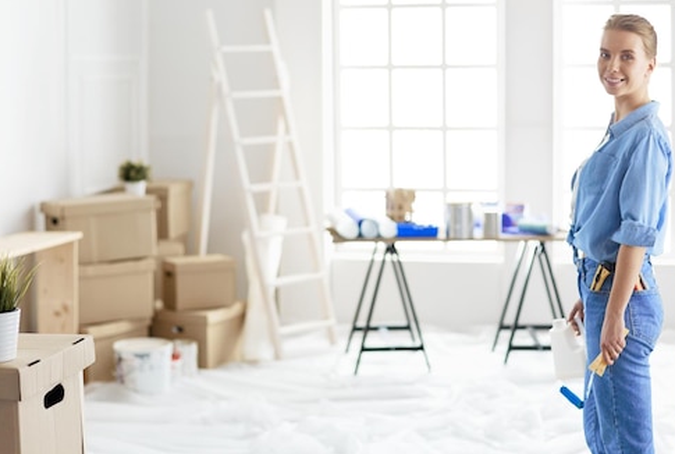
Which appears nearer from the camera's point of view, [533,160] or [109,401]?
[109,401]

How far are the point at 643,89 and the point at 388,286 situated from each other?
433 centimetres

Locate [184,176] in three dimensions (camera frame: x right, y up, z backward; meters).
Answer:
(-0.97, 0.32, -7.74)

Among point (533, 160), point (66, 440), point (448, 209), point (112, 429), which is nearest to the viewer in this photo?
point (66, 440)

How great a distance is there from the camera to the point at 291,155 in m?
7.20

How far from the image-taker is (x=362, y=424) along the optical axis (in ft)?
17.7

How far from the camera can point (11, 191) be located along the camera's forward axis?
19.7ft

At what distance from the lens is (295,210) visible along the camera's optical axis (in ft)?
25.0

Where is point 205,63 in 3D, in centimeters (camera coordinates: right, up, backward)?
(-83, 103, -771)

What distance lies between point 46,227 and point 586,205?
3534 mm

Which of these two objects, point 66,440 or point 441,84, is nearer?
point 66,440

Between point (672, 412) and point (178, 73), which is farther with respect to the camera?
point (178, 73)

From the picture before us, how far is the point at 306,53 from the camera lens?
24.8 feet

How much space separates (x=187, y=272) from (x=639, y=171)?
3777 mm

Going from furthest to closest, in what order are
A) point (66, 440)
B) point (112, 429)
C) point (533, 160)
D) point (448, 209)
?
point (533, 160), point (448, 209), point (112, 429), point (66, 440)

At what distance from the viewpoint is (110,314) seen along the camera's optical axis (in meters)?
6.40

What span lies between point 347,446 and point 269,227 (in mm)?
2314

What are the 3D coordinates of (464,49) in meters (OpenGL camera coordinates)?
(0.79, 1.11, -7.65)

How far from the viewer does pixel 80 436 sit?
361cm

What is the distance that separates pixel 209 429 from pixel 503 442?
1.28 meters

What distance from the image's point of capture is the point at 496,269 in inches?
297

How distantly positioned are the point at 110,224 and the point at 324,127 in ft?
5.81

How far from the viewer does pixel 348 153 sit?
7789 millimetres
